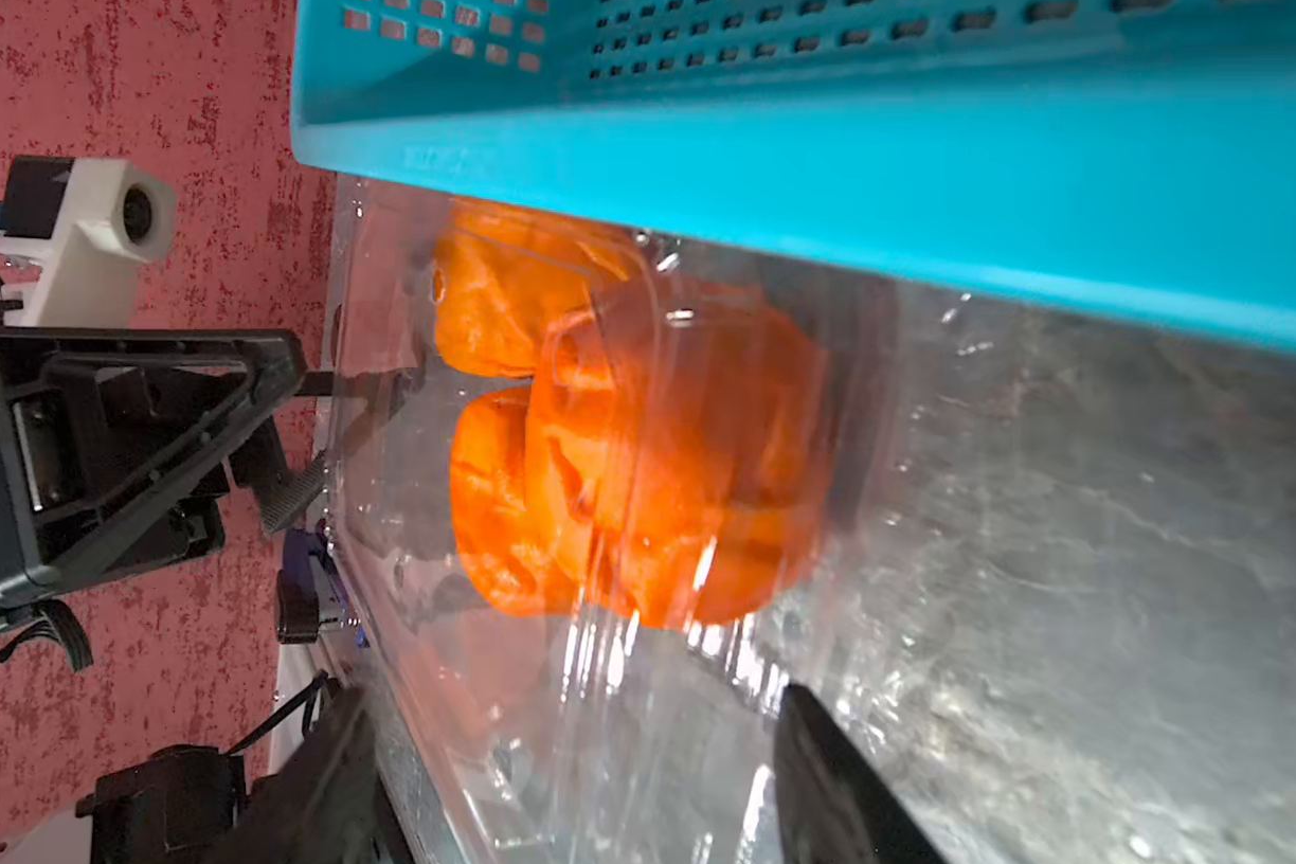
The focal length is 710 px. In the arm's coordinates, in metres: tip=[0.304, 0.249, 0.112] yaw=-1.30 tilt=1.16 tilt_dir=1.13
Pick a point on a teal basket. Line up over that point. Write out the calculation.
Teal basket: pixel (1099, 9)
Spot straight below the gripper: (1008, 649)
Gap right in the picture ≈ 0.033 m
Gap up in the picture ≈ 0.112 m
Picture right, in the arm's axes = (cos(yaw), sin(yaw)) = (cos(-1.30), sin(-1.30)) = (0.267, -0.964)
Picture up, in the arm's axes = (-sin(yaw), cos(yaw)) = (0.964, 0.267)
Move = gap right * picture right + gap up * picture up = 0.033 * (0.267, -0.964) + 0.112 * (0.964, 0.267) = (0.117, -0.002) m
Goal = tip + move = (0.304, 0.249) + (0.117, -0.002) = (0.421, 0.247) m
Length of the move = sqrt(0.117^2 + (-0.002)^2) = 0.117 m
Already lined up (within 0.02 m)? 0.117 >= 0.02, so no
